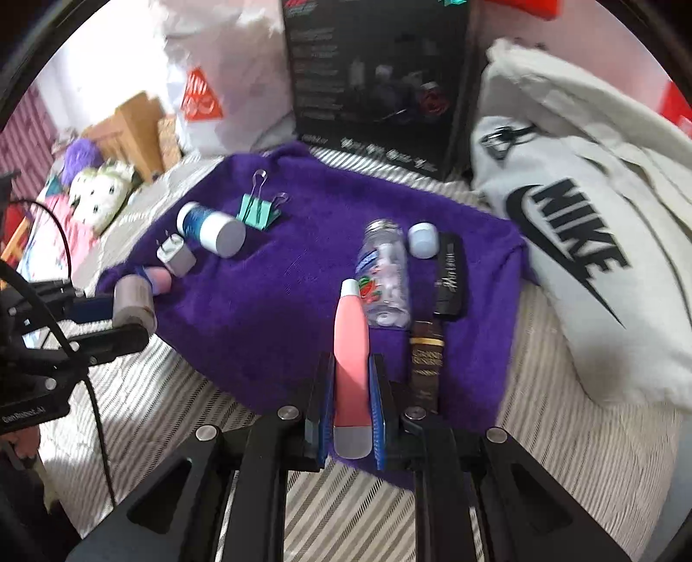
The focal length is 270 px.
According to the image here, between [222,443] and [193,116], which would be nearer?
[222,443]

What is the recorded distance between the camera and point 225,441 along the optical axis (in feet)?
0.225

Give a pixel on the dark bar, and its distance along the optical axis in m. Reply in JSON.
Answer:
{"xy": [450, 277], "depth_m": 0.195}

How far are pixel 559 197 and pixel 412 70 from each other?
0.183 meters

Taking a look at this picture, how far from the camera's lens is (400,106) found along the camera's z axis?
0.232 meters

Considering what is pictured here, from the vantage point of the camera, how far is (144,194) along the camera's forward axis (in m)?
0.324

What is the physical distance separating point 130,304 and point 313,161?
0.716 ft

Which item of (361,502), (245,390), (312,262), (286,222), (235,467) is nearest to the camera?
(235,467)

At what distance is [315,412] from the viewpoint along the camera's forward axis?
0.260 feet

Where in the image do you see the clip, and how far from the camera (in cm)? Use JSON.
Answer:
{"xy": [260, 210], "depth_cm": 23.9}

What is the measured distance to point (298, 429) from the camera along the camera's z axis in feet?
0.249

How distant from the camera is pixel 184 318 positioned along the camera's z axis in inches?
7.68

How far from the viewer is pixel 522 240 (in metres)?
0.180

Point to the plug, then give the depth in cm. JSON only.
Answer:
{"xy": [175, 257], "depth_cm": 20.5}

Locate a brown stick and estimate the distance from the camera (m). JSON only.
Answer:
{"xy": [426, 363], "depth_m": 0.163}

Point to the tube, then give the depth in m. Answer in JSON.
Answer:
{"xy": [210, 229], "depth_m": 0.204}

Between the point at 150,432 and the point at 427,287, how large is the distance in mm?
258

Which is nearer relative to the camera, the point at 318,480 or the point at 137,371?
the point at 318,480

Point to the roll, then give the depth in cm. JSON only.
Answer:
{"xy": [134, 298], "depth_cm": 11.3}

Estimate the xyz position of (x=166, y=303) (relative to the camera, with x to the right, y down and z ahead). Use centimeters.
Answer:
(-17.0, 0.9, 20.1)

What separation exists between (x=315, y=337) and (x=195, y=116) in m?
0.339

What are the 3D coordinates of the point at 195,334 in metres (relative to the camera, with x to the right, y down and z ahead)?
(-0.126, 0.033, 0.187)

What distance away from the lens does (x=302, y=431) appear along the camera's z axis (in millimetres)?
75
